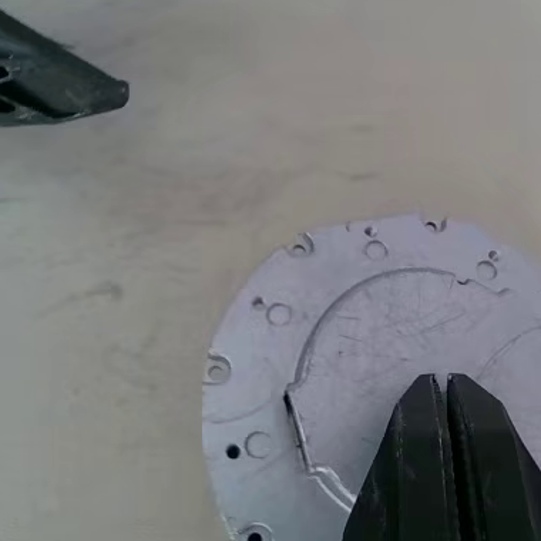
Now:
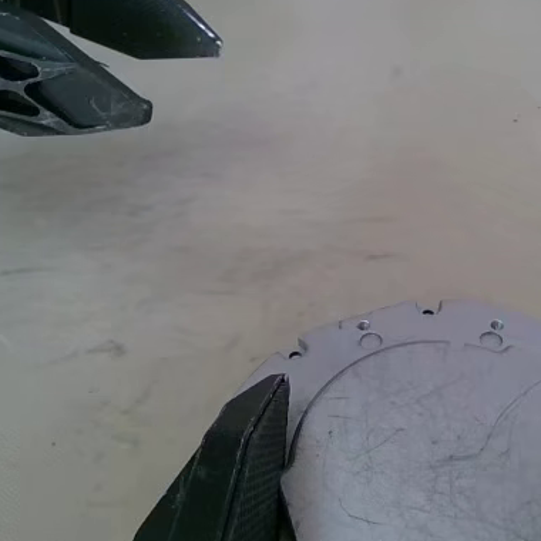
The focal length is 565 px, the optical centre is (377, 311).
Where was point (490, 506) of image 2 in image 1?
hidden
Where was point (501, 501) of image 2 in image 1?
hidden
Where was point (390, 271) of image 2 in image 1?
[374, 192]
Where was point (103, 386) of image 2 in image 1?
[108, 331]
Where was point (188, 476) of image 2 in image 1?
on the gripper
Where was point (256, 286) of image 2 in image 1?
[242, 215]
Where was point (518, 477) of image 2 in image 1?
hidden
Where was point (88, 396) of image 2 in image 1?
[97, 342]
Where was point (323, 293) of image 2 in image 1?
[310, 221]
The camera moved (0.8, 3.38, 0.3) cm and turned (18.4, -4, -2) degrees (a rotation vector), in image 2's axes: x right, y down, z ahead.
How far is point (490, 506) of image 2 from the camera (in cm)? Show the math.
Match in image 1: hidden, so can't triangulate
Estimated depth ≈ 8.7 cm
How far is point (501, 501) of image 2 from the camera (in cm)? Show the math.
Match in image 1: hidden, so can't triangulate
Estimated depth ≈ 8.8 cm
